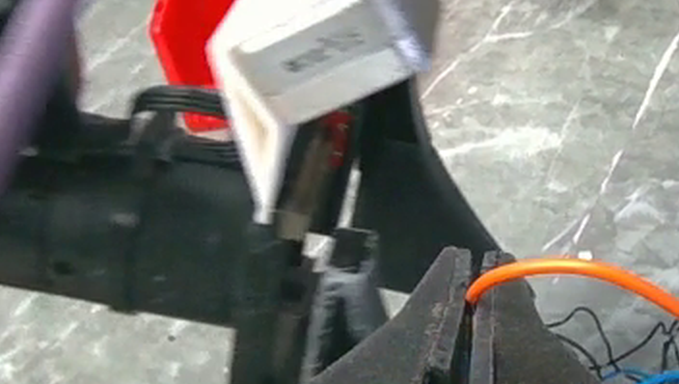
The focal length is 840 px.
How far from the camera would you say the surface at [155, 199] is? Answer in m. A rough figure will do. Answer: roughly 0.25 m
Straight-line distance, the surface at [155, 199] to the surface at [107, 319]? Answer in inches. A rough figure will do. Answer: roughly 12 in
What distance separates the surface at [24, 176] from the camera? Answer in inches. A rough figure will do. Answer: roughly 10 in
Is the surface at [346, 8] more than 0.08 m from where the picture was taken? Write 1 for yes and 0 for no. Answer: 1
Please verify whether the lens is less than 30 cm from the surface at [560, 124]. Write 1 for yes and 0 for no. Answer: 0
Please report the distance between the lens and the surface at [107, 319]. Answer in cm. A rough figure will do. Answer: roughly 54 cm
